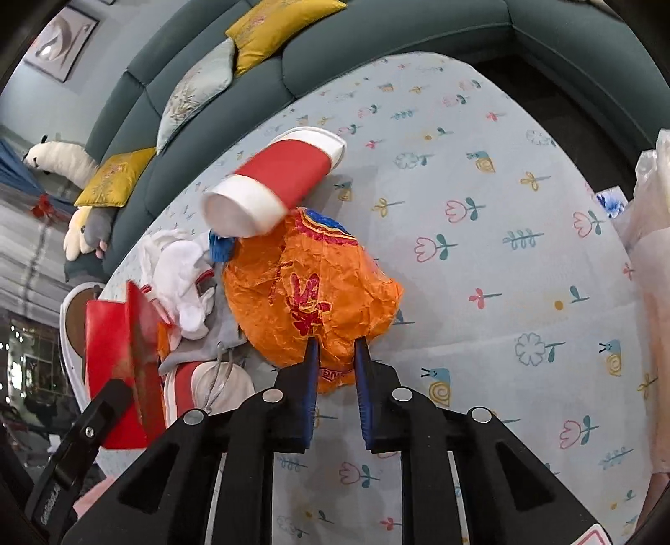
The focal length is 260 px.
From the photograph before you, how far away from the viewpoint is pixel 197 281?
0.653ft

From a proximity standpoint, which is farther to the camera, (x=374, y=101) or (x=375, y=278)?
(x=374, y=101)

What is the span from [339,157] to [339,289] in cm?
10.3

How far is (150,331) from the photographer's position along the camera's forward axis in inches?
4.29

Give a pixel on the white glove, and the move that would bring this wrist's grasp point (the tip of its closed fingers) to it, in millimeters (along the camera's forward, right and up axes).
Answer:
(184, 276), offset (66, -132, 41)

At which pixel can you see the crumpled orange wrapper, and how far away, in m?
[310,289], 0.121 m

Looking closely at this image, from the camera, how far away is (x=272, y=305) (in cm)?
13.7

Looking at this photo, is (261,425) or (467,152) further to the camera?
(467,152)

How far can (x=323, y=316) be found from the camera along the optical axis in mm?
115

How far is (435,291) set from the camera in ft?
0.421

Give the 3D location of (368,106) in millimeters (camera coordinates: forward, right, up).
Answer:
(201, 29, 162)

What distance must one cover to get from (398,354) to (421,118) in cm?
17.3

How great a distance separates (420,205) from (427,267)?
41 millimetres

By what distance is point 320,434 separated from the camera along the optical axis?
13.4 cm

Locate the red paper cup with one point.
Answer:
(276, 184)

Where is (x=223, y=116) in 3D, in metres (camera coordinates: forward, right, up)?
(0.591, -0.329, 0.481)

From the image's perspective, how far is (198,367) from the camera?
0.488 ft

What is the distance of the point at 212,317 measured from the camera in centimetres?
20.0

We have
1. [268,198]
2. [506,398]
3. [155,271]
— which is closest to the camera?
[506,398]
